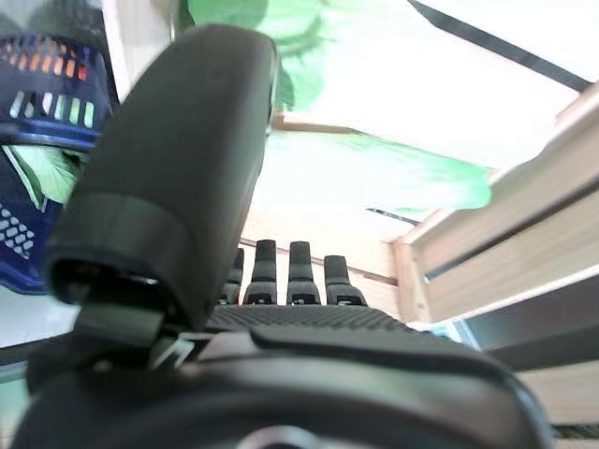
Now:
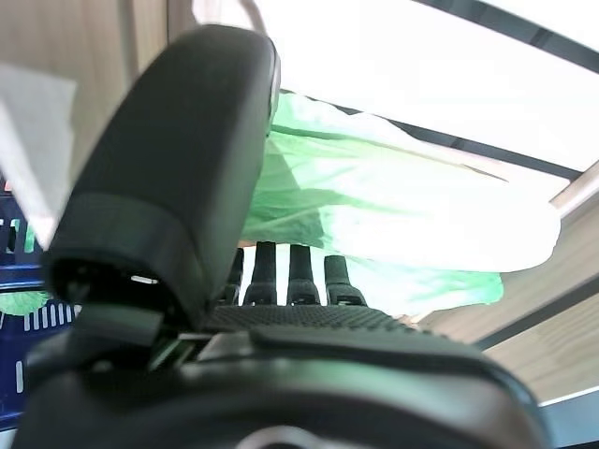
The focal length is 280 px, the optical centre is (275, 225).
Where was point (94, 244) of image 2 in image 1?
on the gripper
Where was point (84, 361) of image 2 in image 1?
on the gripper
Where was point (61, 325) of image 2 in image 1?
hidden
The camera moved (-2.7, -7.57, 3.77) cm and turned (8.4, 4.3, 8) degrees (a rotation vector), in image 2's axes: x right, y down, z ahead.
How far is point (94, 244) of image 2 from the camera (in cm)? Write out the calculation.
Match in image 1: it moves with the camera, so can't triangulate
Depth by eye ≈ 4.7 cm
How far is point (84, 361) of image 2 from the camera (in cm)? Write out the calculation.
Match in image 1: it moves with the camera, so can't triangulate
Depth by eye ≈ 4.9 cm
